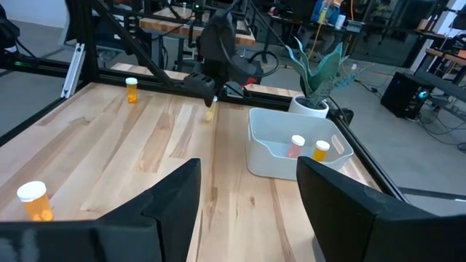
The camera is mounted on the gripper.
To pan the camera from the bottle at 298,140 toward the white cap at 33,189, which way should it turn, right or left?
left
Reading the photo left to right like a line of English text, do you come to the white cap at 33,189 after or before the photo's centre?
before
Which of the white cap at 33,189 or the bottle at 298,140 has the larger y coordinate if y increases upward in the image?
the bottle
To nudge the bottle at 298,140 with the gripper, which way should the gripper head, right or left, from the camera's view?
right
